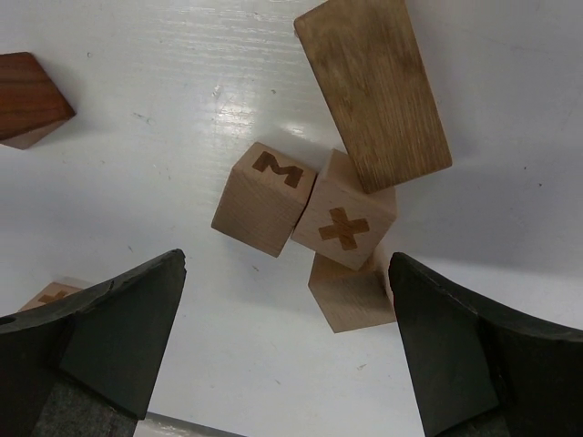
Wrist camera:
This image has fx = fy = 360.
**For someone behind the camera facing the same way, is the darker oblong wood block near x=35, y=108 on their left-hand side?**
Yes

**Suppose the tan block near x=266, y=195 stays put and the darker oblong wood block near x=35, y=108 is blown away from it. Would the darker oblong wood block near x=35, y=108 drift to the right in the photo?**
No

**If the items were listed from top to bottom as they appear in the image, would the tan block near x=266, y=195 come before the darker oblong wood block near x=35, y=108?**
No

